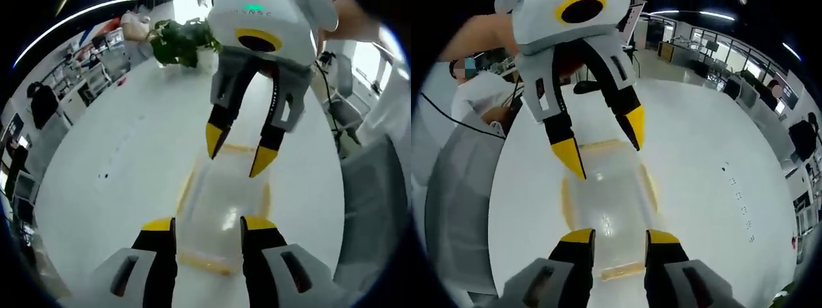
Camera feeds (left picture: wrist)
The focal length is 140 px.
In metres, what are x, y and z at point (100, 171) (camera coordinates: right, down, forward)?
(-0.302, 0.045, 0.290)

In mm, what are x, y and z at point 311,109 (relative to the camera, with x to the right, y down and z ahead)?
(356, -154, 354)

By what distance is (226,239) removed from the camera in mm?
193

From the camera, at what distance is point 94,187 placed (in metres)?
0.261

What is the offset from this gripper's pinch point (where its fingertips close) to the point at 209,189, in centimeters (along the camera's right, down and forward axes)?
(0.3, 1.4, 12.1)

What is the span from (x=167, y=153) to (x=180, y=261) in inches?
8.87

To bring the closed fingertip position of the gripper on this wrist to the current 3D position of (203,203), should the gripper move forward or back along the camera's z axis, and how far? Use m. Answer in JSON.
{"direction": "forward", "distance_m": 0.107}

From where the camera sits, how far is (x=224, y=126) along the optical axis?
152 millimetres

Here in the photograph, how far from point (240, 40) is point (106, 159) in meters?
0.406

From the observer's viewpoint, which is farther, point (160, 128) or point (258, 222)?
point (160, 128)

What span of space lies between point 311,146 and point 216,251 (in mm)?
319

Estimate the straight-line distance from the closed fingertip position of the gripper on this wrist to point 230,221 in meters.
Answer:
0.113

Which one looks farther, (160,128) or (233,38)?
(160,128)

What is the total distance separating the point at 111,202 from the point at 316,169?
0.476 m

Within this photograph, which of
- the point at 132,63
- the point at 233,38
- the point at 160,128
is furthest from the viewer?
the point at 132,63

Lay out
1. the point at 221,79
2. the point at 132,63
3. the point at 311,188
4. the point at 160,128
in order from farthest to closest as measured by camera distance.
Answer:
the point at 132,63, the point at 160,128, the point at 311,188, the point at 221,79

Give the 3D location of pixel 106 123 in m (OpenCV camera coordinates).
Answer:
(-0.394, -0.117, 0.405)

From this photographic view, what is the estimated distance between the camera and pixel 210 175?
0.261 metres

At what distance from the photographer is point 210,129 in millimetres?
159

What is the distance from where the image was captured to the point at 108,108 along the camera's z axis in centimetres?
47.4

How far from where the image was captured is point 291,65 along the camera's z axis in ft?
0.263

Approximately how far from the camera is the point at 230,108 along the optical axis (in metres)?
0.141

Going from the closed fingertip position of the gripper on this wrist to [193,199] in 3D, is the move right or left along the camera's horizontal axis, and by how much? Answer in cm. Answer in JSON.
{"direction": "left", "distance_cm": 2.5}

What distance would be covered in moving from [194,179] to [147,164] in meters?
0.119

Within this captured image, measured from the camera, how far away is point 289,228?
0.187m

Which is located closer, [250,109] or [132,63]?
[250,109]

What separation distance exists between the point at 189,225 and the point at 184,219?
1.4cm
